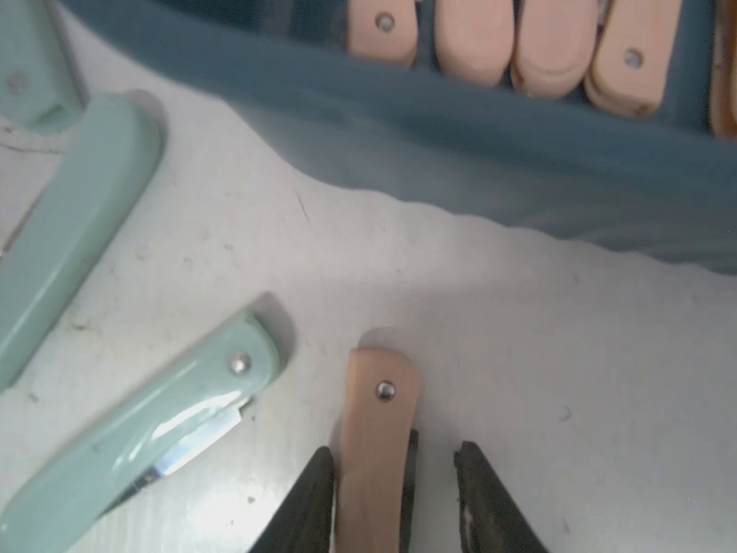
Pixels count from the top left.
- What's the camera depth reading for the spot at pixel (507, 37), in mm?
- 93 mm
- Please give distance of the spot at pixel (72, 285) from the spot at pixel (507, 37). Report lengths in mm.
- 151 mm
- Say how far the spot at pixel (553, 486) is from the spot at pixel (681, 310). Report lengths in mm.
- 66 mm
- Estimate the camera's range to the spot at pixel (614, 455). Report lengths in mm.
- 94 mm
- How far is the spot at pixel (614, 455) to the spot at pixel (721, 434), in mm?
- 34 mm
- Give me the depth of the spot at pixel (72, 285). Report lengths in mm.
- 97 mm
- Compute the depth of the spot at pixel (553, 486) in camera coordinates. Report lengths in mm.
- 93 mm
